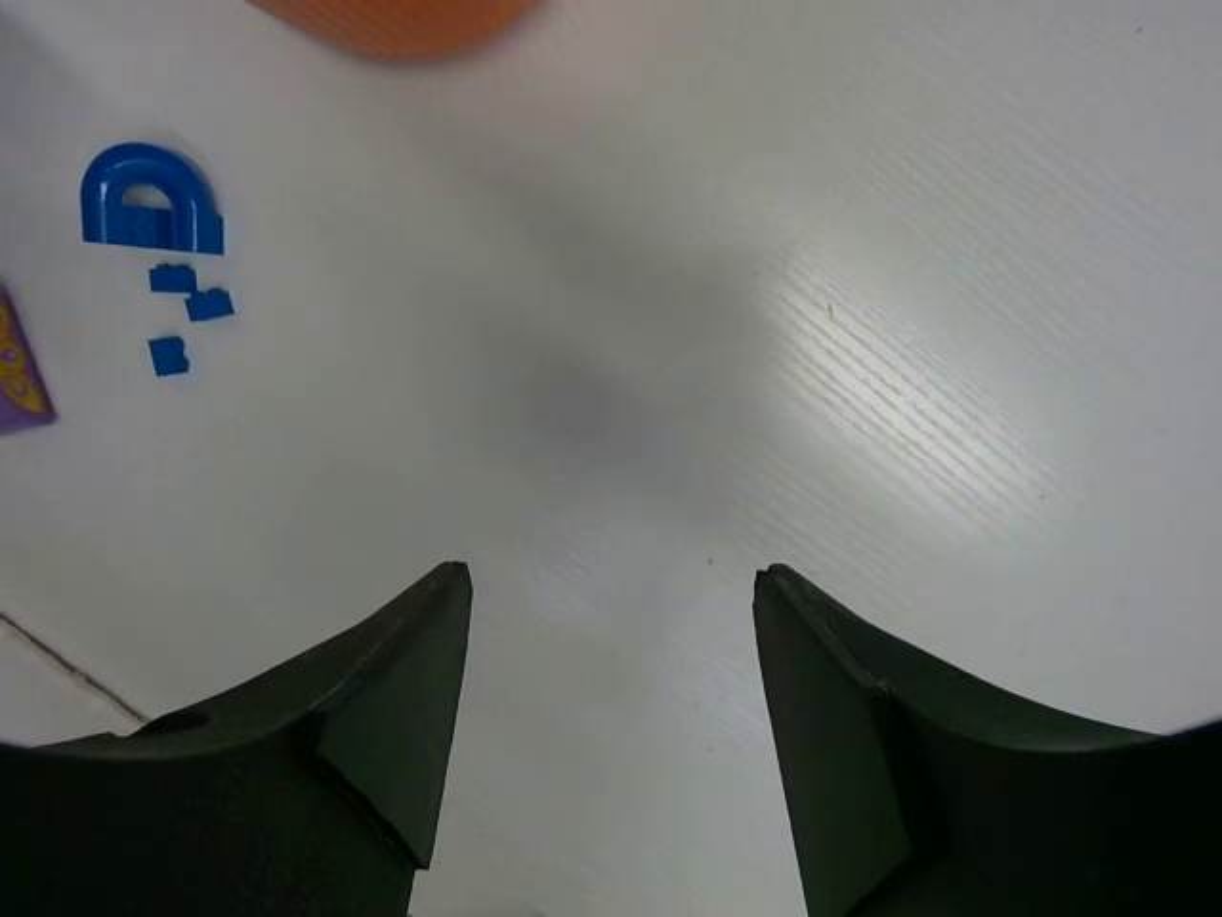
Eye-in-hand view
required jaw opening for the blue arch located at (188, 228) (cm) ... 4.9
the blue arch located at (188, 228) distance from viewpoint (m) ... 0.295
